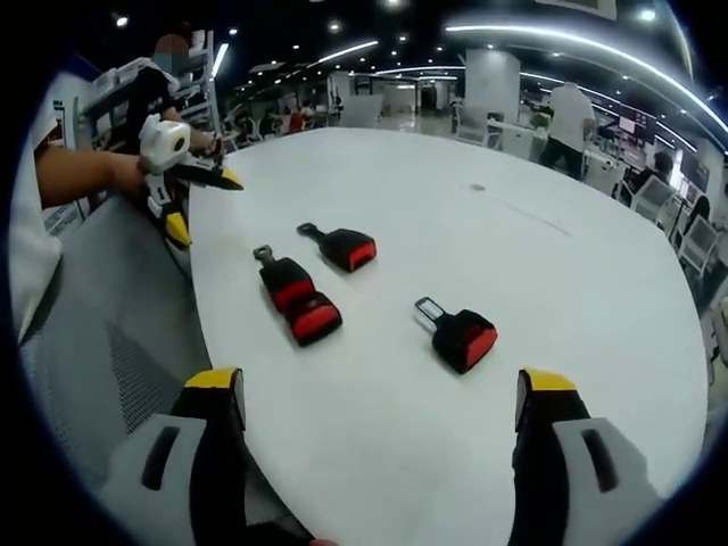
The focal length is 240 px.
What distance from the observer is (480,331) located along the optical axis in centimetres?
20.3

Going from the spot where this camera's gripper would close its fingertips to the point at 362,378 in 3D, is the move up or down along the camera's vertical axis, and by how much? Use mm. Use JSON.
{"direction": "down", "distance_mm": 36}

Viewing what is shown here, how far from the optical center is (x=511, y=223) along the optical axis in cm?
44.1

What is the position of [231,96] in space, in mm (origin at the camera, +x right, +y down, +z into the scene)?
(-3025, -3830, 3512)

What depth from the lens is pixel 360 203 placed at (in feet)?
1.65

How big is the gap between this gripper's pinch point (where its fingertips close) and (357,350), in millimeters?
110

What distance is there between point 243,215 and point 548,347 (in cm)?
61.7

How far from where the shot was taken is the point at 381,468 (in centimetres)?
14.2

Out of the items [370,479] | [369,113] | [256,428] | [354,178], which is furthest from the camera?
[369,113]

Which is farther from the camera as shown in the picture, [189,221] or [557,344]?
[189,221]

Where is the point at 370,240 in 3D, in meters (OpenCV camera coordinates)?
(-0.001, -0.044, 0.326)

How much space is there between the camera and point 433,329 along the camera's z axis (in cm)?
24.9

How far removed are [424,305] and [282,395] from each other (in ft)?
0.59

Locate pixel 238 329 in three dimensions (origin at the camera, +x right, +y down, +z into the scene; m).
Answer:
(-0.160, 0.068, 0.254)

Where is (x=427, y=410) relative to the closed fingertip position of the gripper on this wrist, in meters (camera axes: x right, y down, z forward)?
(0.044, 0.057, 0.055)

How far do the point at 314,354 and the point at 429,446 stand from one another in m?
0.14

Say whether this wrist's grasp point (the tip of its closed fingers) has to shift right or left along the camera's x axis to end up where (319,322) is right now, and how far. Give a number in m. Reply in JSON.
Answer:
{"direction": "left", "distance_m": 0.055}

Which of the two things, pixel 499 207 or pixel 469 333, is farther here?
pixel 499 207

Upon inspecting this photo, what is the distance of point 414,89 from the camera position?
454.3 cm

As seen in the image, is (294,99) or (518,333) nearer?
(518,333)

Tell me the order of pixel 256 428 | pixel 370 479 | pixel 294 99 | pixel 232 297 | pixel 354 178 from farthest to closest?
pixel 294 99 > pixel 354 178 > pixel 232 297 > pixel 256 428 > pixel 370 479

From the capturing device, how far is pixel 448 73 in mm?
3865

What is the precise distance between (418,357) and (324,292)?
14.1 cm

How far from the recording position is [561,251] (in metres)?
0.36

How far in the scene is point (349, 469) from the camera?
142 millimetres

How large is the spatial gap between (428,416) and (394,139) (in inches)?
45.23

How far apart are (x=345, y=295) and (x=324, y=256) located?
0.251ft
